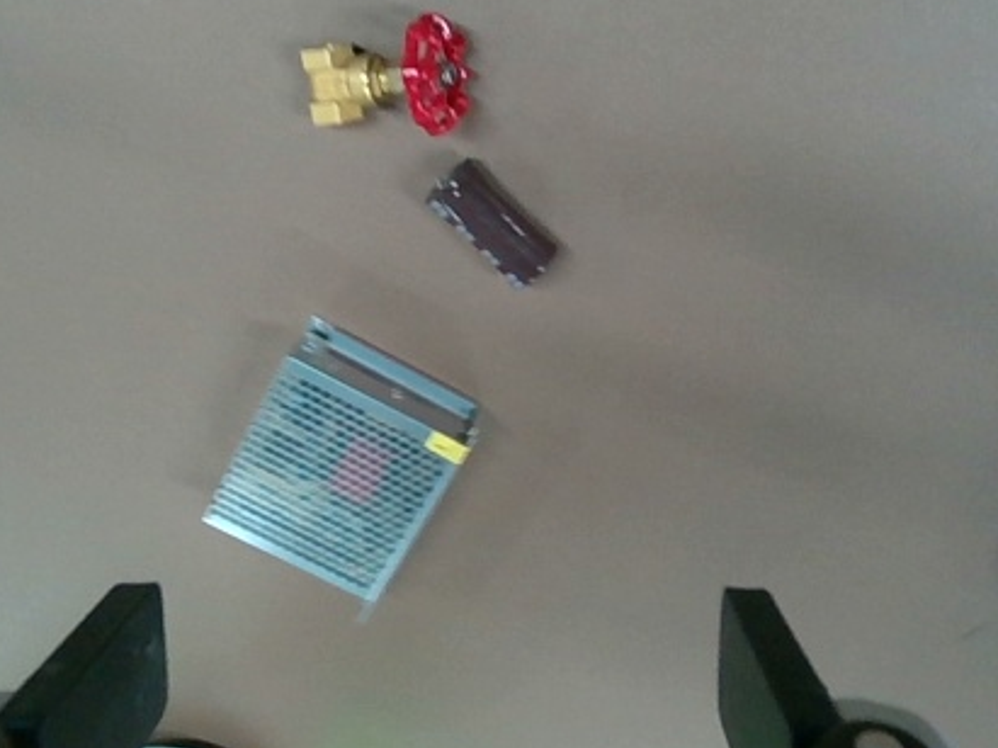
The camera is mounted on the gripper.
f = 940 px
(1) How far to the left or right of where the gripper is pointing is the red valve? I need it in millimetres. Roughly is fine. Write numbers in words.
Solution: Left eighteen millimetres
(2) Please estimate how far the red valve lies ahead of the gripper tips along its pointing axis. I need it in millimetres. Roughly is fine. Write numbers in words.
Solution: Two hundred forty-nine millimetres
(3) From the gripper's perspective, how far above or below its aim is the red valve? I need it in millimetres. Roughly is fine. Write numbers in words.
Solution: Up one hundred twenty-nine millimetres
